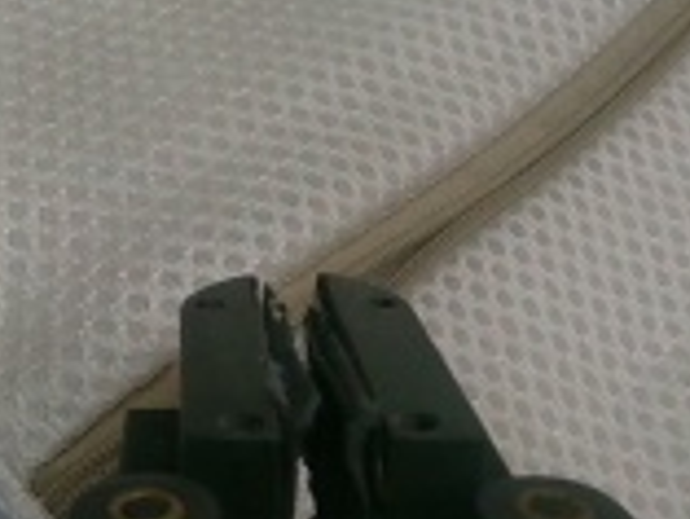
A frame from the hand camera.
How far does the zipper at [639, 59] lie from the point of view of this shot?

about 16.4cm

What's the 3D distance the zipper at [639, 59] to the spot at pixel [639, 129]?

about 1.3cm

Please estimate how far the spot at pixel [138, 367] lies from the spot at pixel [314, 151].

about 4.7cm

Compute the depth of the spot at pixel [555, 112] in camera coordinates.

about 15.5cm

